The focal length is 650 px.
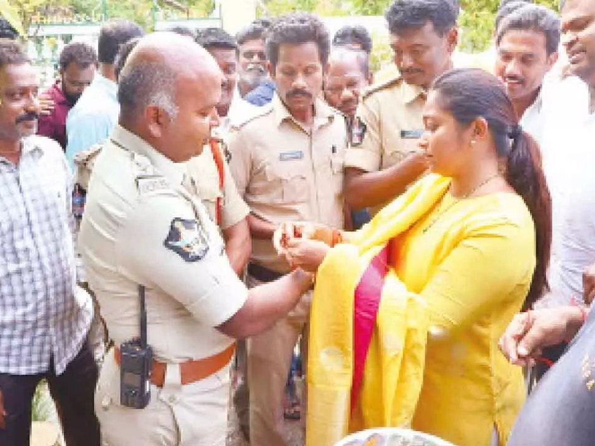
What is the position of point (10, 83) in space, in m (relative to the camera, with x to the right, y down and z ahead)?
(-1.11, -0.54, 2.49)

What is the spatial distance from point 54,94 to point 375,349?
4.00 m

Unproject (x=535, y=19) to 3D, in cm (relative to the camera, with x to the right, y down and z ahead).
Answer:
(126, -108, 351)

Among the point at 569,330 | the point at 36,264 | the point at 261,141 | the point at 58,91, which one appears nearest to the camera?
the point at 569,330

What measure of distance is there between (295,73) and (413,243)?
1321 mm

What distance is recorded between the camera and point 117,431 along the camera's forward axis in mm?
2135

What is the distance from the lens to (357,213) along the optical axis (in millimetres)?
3535

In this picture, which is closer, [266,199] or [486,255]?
[486,255]

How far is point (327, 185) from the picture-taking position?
328 cm

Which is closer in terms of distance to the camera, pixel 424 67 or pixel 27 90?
pixel 27 90

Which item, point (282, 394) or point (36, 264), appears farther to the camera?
point (282, 394)

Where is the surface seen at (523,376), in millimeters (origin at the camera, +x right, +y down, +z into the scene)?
(789, 538, 2310)

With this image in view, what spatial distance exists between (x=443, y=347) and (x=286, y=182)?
4.47 ft

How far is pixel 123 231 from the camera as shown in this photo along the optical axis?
188cm

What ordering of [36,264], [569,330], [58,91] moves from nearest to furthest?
[569,330] → [36,264] → [58,91]

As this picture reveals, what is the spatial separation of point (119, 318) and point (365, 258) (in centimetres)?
81

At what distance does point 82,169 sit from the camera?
2.86 m

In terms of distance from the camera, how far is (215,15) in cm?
1750

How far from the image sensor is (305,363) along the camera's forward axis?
3361 millimetres

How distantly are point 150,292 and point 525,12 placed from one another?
8.65 feet

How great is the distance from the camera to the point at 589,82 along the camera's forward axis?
2.78 metres

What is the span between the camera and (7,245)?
2389 millimetres

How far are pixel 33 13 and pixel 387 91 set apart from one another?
25.9ft
